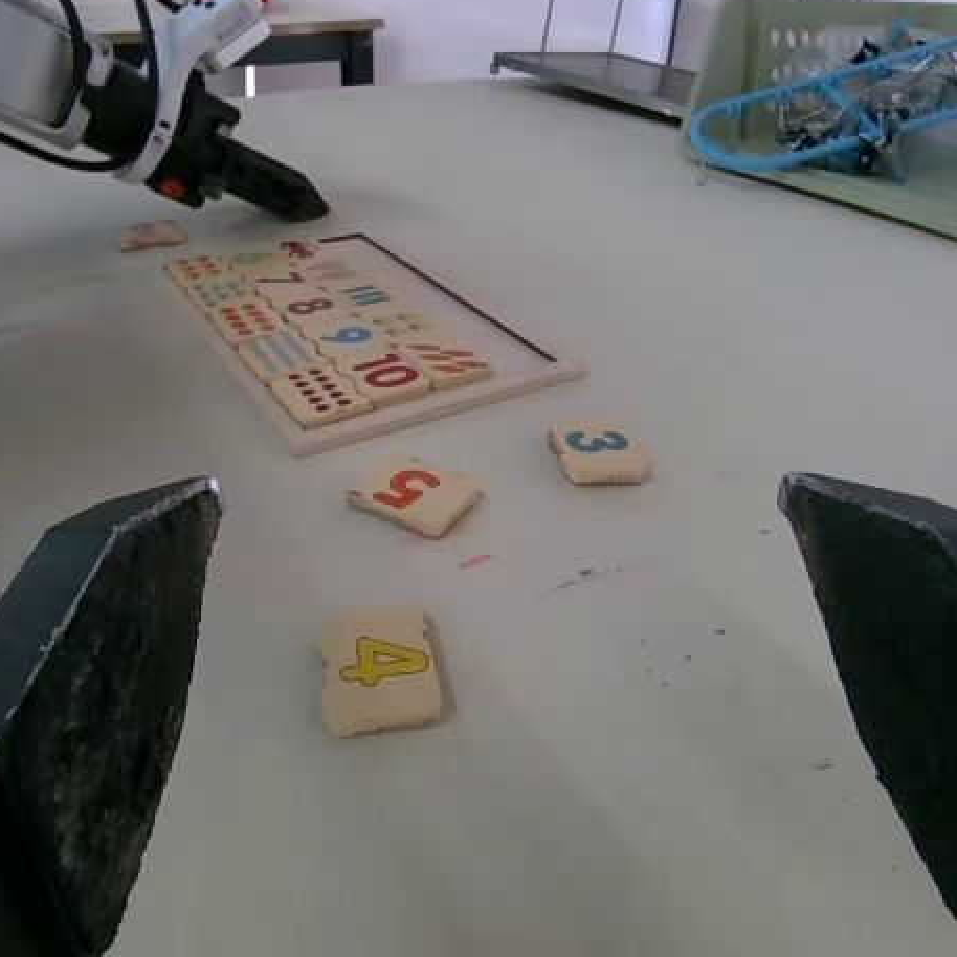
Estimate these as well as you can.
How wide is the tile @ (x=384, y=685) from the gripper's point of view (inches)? 1.0 inches
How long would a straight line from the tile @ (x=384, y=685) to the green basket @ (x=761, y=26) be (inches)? 24.1 inches
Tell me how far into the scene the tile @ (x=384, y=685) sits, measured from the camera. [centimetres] 18.7 centimetres
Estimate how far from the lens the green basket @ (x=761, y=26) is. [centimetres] 59.8 centimetres
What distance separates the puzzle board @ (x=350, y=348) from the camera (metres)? 0.336 metres
